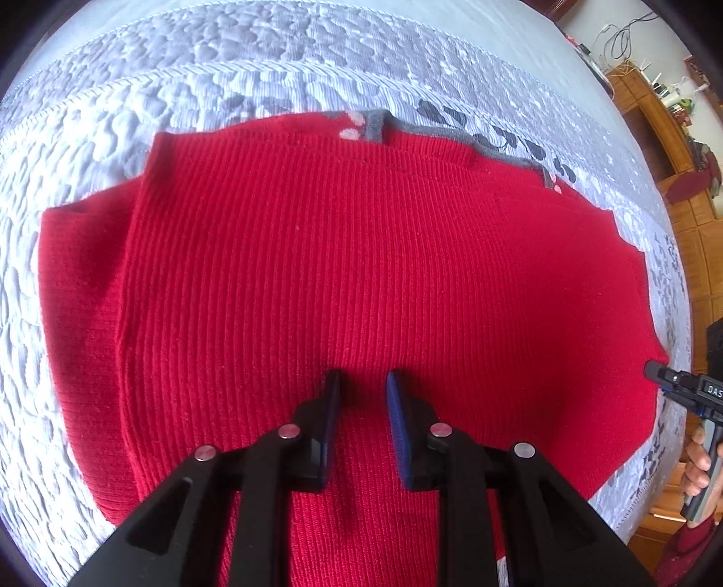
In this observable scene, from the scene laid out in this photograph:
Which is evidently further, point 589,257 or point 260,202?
point 589,257

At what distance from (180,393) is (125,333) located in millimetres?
36

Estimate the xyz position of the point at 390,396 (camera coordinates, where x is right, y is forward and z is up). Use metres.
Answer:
(0.011, 0.102, -0.035)

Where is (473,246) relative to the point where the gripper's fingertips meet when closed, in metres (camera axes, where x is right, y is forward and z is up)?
(0.060, 0.006, 0.066)

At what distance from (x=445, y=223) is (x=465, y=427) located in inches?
4.07

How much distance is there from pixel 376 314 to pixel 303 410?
50mm

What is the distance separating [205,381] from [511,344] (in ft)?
0.482

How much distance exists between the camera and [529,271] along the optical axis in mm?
145

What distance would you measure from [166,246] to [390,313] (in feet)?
0.339

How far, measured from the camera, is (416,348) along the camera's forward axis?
11.9 cm

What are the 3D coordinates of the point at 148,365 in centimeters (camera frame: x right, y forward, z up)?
(-8.9, 9.0, -2.5)

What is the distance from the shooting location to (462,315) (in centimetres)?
12.6

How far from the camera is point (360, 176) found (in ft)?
0.422

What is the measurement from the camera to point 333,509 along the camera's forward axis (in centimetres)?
9.8

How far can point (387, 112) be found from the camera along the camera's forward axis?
0.146 metres

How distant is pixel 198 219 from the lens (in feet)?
0.338

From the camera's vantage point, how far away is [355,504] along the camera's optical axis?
101 millimetres

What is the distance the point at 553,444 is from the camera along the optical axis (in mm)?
130

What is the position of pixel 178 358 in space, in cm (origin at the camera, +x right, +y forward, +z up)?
(-7.4, 9.4, -2.1)

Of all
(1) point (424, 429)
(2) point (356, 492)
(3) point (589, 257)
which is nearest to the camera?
(1) point (424, 429)

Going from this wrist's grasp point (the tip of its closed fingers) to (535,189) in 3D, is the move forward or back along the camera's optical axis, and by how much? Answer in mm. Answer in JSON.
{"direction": "forward", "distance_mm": 38}

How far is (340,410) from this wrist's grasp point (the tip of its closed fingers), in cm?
2.4

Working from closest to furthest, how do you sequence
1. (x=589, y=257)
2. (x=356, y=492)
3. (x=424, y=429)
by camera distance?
(x=424, y=429), (x=356, y=492), (x=589, y=257)

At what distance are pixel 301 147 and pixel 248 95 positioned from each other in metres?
0.061

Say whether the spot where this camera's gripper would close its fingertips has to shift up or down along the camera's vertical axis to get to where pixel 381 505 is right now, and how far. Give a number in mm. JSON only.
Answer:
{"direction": "down", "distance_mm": 56}

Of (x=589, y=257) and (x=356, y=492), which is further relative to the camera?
(x=589, y=257)
